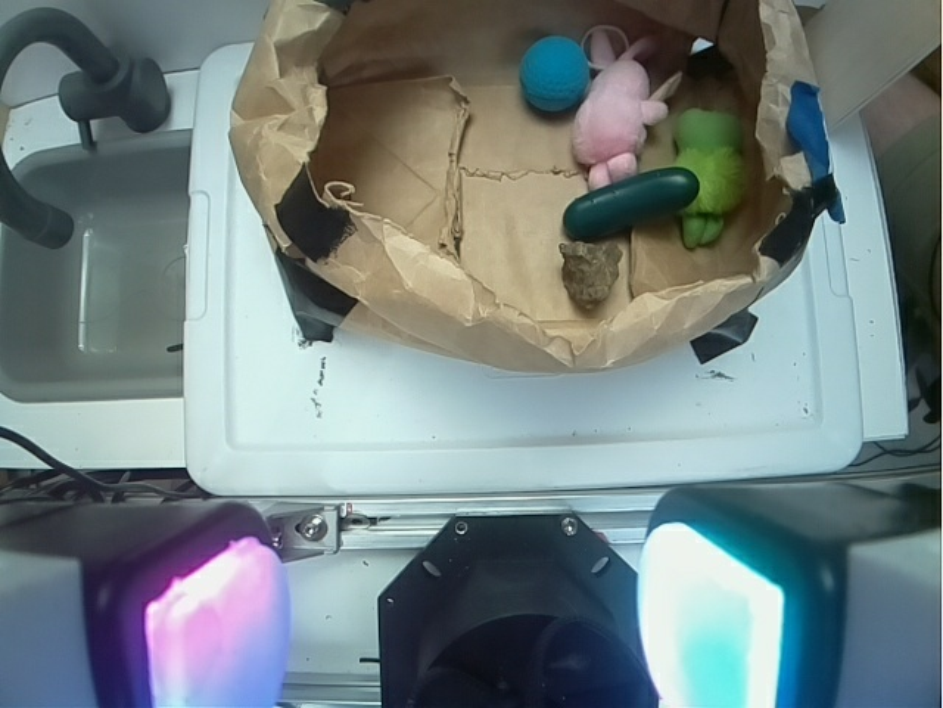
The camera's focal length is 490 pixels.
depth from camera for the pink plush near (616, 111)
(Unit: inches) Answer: 10.2 in
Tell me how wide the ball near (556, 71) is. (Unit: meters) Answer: 0.040 m
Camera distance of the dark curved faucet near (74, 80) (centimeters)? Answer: 28.3 cm
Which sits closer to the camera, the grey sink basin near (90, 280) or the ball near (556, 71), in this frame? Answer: the ball
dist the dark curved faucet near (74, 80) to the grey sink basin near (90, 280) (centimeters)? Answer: 15.8 cm
